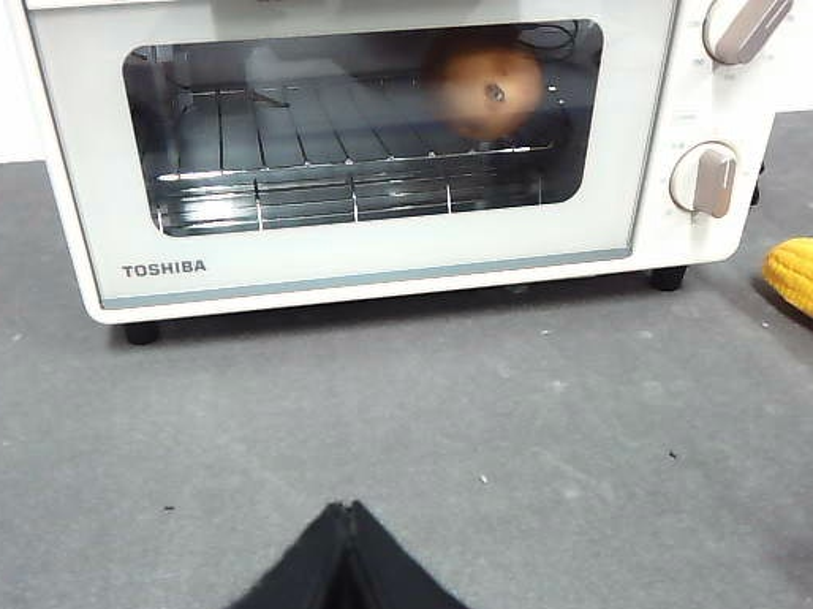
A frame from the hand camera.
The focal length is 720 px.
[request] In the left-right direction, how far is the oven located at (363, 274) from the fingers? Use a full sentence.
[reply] The off-center distance of the oven located at (363, 274) from the gripper centerline is 0.9 centimetres to the right.
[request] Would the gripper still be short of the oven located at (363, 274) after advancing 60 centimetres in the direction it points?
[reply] No
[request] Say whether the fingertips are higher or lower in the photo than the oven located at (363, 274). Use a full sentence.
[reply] In the photo, the fingertips appear lower than the oven located at (363, 274).
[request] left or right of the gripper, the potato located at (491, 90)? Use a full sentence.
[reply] In the photo, the potato located at (491, 90) is found to the right of the gripper.
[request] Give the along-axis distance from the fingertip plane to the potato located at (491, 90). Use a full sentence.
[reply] The along-axis distance from the fingertips to the potato located at (491, 90) works out to 26.8 centimetres.
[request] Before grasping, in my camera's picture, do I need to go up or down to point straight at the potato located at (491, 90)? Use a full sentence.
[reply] To face the potato located at (491, 90) head-on, the arm should shift in its camera frame up.
